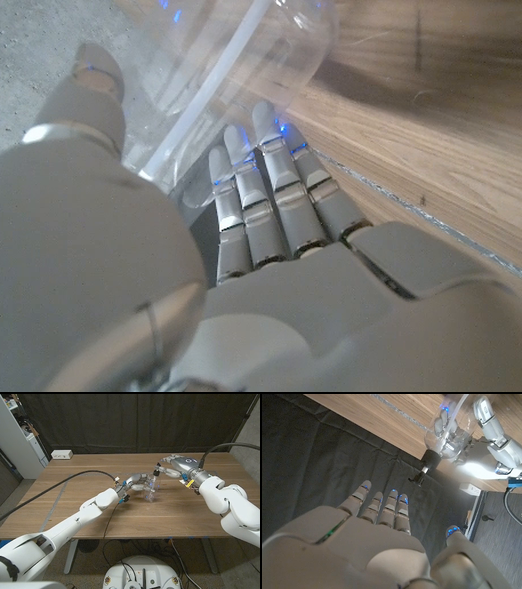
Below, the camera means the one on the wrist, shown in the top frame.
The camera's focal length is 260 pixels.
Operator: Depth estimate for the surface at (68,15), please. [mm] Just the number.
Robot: 597
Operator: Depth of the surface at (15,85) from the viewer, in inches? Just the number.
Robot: 23.7
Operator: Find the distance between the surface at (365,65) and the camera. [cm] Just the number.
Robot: 15.4
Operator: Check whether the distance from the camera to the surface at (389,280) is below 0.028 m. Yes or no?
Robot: No.
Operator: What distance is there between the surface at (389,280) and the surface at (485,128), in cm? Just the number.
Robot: 10.9
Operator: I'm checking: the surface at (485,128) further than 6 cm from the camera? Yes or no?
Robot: Yes.
